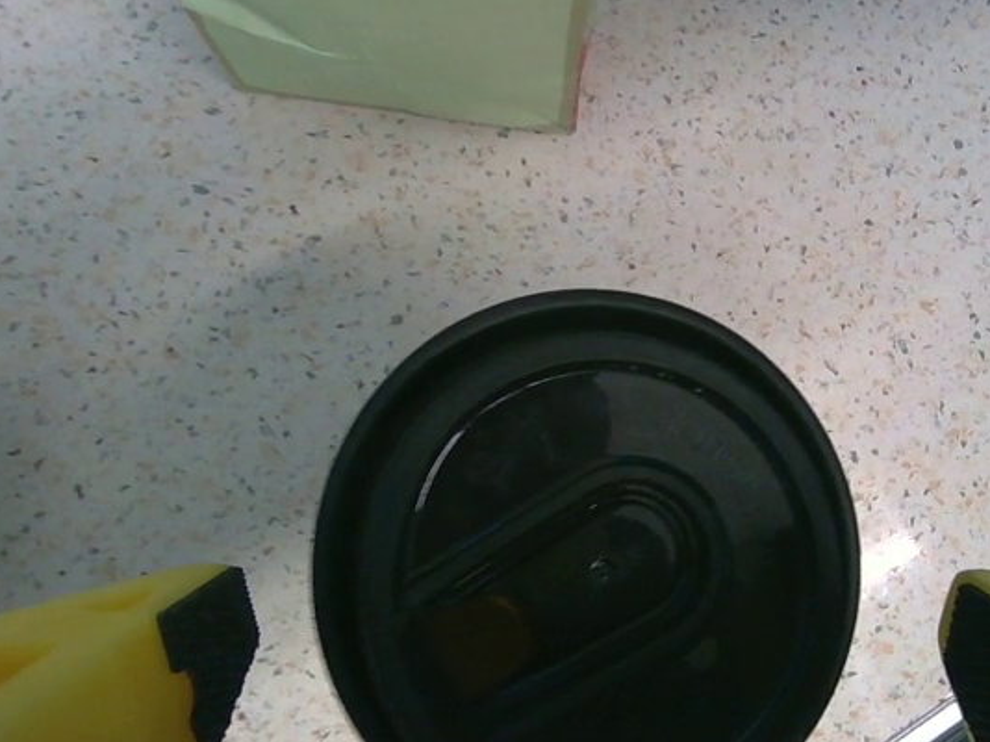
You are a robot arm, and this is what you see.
[request] what's the forward distance to the black lid from the fingertips along the tool axis
I need it in centimetres.
[reply] 2.6 cm.
[request] Sighting down the gripper, is the black lid within 3 cm of that line?
[reply] Yes.
